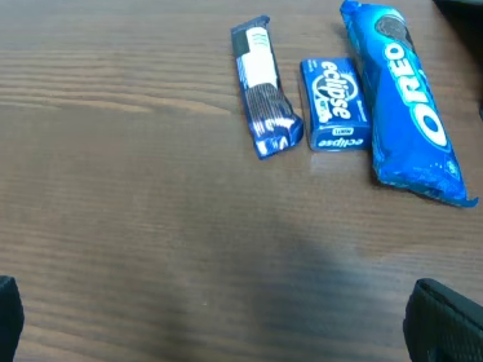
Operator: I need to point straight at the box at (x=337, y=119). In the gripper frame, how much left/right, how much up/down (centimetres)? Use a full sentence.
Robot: To center the box at (x=337, y=119) on the tool axis, the gripper moves 8.3 centimeters to the right and 2.9 centimeters down.
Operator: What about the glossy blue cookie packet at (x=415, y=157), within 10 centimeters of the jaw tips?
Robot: no
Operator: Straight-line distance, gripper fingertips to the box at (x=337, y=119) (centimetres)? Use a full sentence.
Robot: The separation between the fingertips and the box at (x=337, y=119) measures 20.3 centimeters.
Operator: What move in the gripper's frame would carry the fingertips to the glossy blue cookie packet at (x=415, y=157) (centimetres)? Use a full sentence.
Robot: The hand-frame displacement from the fingertips to the glossy blue cookie packet at (x=415, y=157) is 11.5 centimeters to the right, 3.3 centimeters down and 13.8 centimeters forward.
